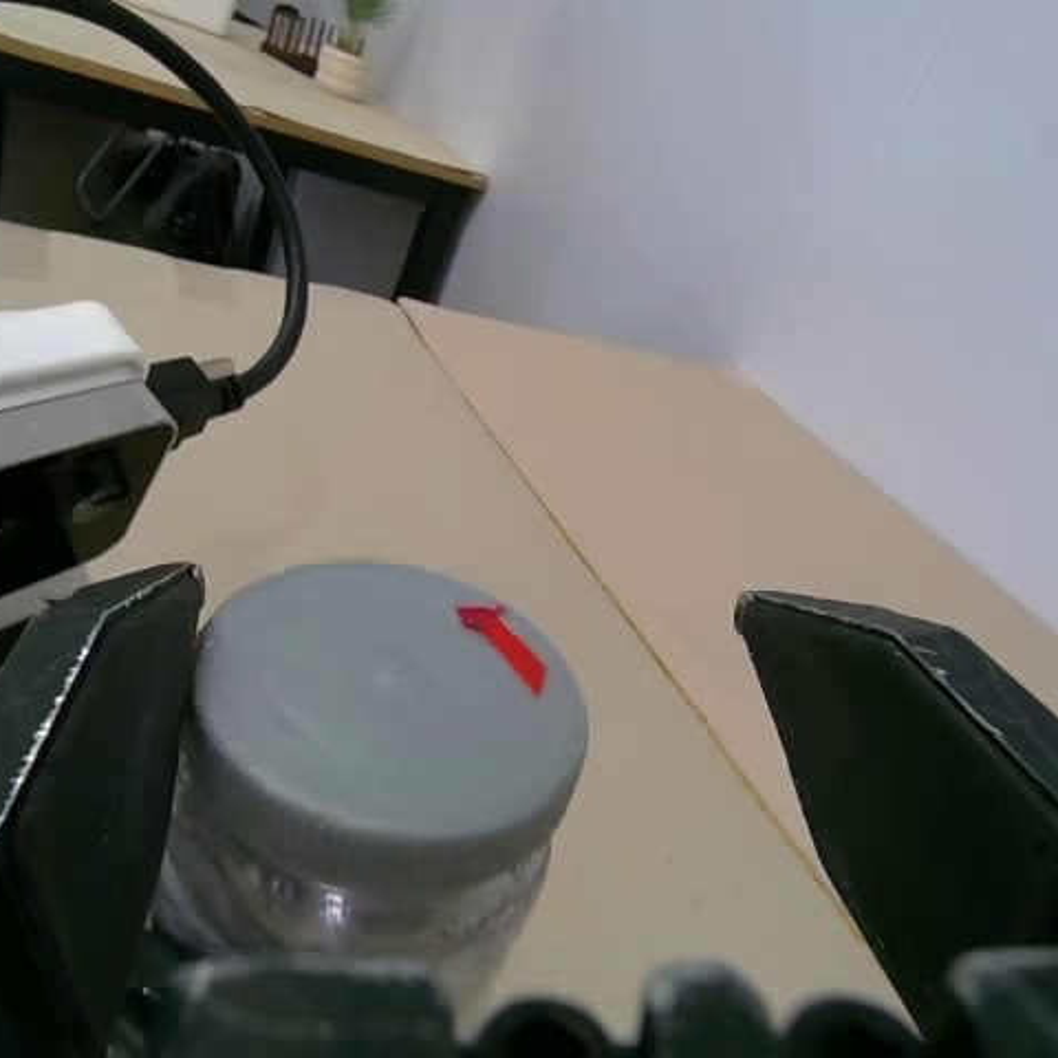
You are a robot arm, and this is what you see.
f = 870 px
width (the grey lid): 42 mm
the grey lid z-depth: 87 mm
